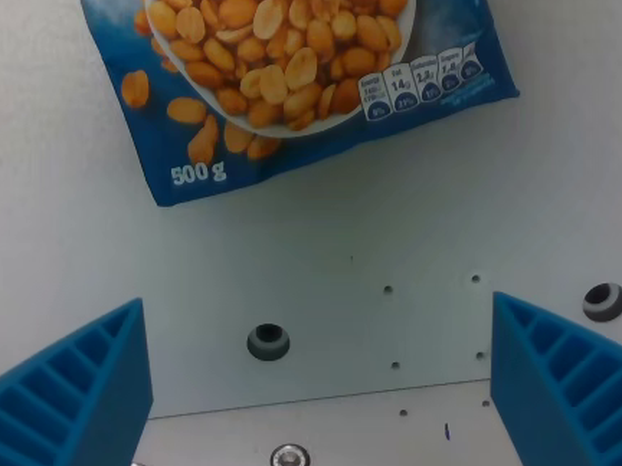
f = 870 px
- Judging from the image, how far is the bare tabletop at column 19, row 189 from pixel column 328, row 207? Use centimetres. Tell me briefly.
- Straight line: 12.0 cm.
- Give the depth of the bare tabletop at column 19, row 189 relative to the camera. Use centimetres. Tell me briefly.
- It's roughly 34.0 cm from the lens.
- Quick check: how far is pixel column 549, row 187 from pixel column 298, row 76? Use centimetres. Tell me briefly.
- They're about 11.3 cm apart.
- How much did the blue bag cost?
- I can't tell its price from the photo.
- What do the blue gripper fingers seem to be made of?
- They look like they are made of ridged blue plastic or a similar rubbery material.
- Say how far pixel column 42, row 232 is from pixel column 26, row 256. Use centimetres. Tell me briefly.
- Close to 1.3 cm.
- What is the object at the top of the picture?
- A blue bag of peanuts
